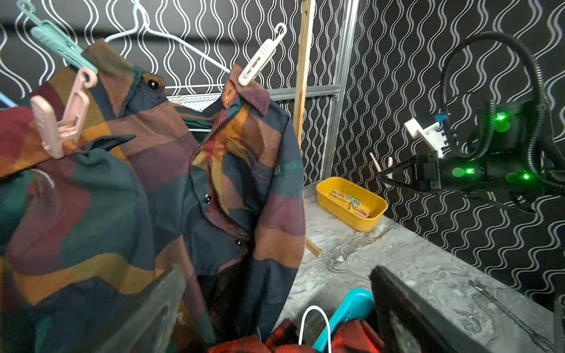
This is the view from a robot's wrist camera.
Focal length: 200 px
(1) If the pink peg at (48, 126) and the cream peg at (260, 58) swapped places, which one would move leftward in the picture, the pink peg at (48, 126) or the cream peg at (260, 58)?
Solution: the cream peg
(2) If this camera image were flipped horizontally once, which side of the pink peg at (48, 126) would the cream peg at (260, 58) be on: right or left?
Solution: left
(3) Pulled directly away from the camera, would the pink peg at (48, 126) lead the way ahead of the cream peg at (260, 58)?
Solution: no
